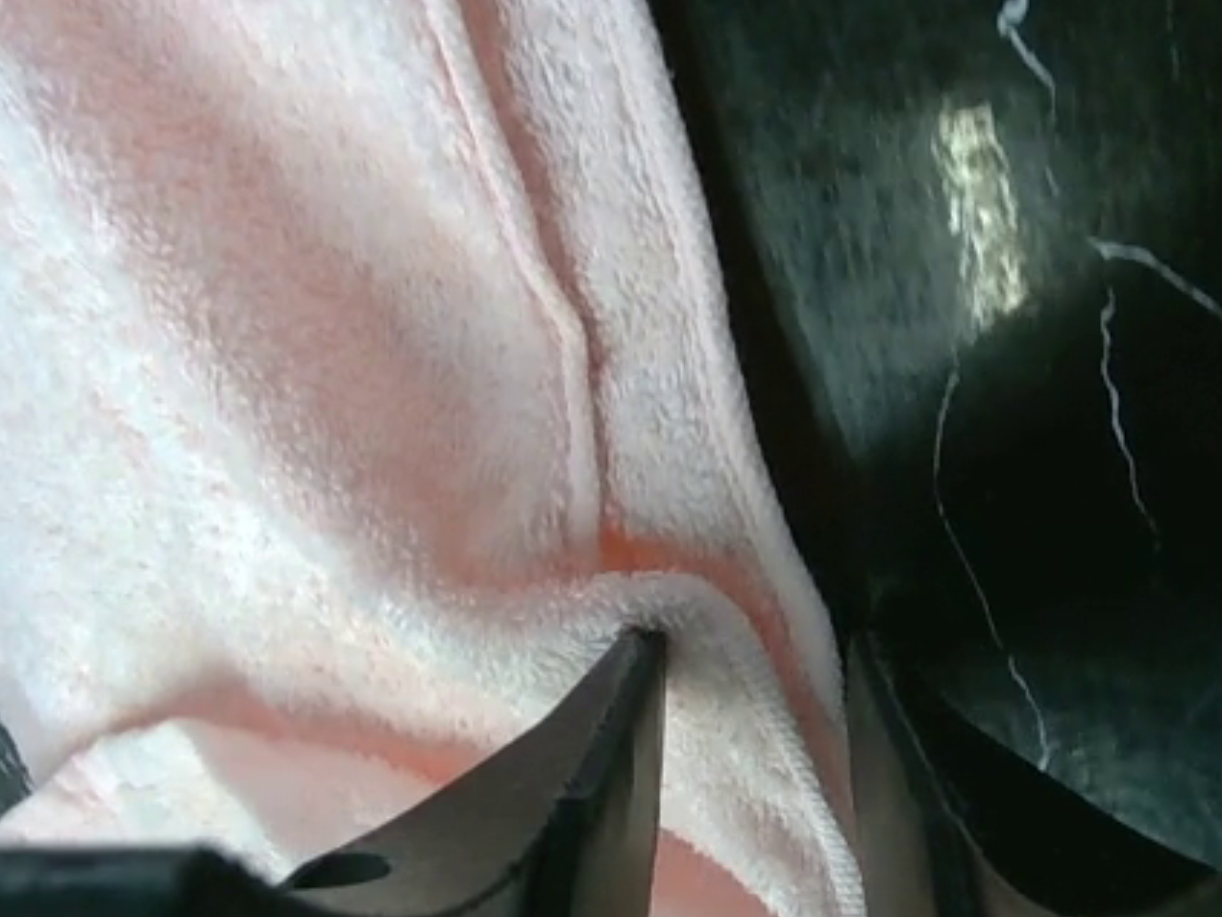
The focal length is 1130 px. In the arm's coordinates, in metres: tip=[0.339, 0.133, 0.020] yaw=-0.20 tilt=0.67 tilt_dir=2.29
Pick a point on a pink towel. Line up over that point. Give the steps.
Pink towel: pixel (289, 402)
Spot straight below the gripper: (753, 661)
Gap right in the image ≈ -0.077 m
Gap up in the image ≈ 0.024 m
Image right, in the arm's axes = (cos(yaw), sin(yaw)) = (cos(-0.20), sin(-0.20)) = (0.980, -0.199)
Image up, in the arm's axes = (-sin(yaw), cos(yaw)) = (0.199, 0.980)
Move = gap right × image right + gap up × image up = -0.077 × (0.980, -0.199) + 0.024 × (0.199, 0.980) = (-0.071, 0.039) m
Target = tip + move = (0.339, 0.133) + (-0.071, 0.039) = (0.268, 0.172) m
Length of the move = √((-0.071)² + 0.039²) = 0.081 m
Already lined up (within 0.02 m)? 0.081 ≥ 0.02, so no
